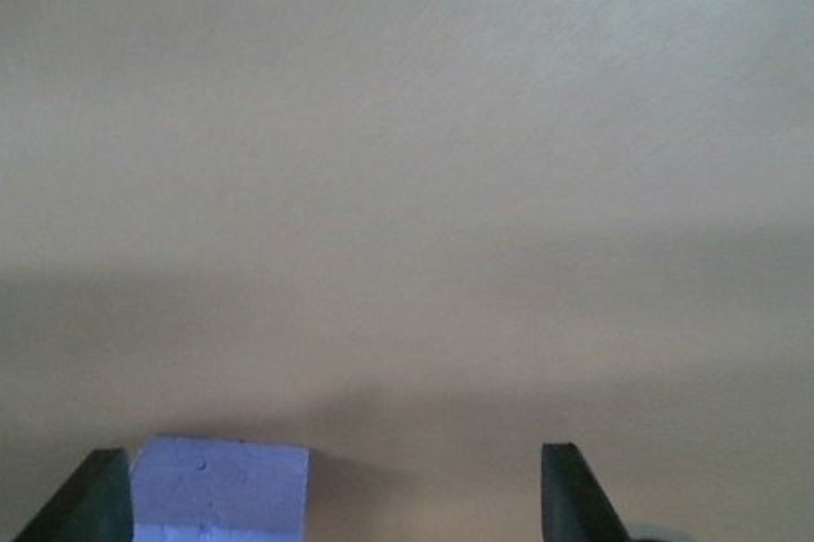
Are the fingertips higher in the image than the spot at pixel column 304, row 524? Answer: yes
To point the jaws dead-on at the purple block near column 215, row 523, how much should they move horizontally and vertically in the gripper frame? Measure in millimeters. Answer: 40 to the left, 43 down
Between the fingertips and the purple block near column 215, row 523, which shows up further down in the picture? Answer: the purple block near column 215, row 523
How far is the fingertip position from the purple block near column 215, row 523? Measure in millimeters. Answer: 72
